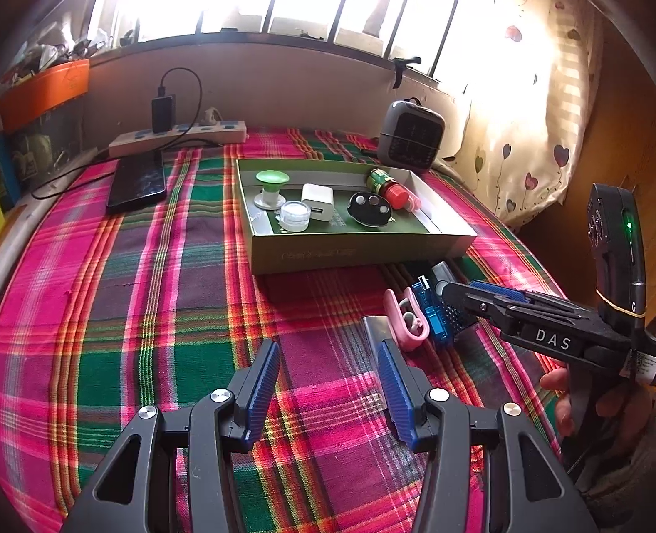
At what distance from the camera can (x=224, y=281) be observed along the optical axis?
0.580ft

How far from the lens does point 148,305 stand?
5.74 inches

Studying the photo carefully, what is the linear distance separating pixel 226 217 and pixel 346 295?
0.135 metres

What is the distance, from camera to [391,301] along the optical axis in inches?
7.02

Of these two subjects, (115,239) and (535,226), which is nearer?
(115,239)

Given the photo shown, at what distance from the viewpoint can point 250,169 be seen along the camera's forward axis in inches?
10.40

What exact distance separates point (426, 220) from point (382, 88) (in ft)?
1.324

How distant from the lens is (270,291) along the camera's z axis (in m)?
0.181

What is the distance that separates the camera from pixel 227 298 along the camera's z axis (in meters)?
0.167

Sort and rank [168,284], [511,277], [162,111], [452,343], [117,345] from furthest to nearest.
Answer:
1. [162,111]
2. [511,277]
3. [452,343]
4. [168,284]
5. [117,345]

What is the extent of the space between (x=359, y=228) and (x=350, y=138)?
38.3 centimetres

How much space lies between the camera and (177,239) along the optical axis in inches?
7.77

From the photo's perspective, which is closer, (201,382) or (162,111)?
(201,382)

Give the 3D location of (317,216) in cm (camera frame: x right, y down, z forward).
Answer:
(-1.1, -5.0, 25.1)

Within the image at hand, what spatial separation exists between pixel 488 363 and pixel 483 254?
0.587ft

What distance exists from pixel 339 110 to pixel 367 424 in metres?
0.593

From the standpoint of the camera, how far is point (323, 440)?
0.115 meters

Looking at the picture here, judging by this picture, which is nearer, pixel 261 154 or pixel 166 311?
pixel 166 311

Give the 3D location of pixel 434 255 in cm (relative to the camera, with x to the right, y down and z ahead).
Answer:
(11.0, -1.2, 25.0)

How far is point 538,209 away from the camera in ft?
1.750

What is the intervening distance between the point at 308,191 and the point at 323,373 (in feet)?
0.580

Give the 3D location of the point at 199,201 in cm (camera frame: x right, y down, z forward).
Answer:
(-13.4, -7.0, 23.9)

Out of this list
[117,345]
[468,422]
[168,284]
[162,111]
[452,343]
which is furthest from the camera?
[162,111]
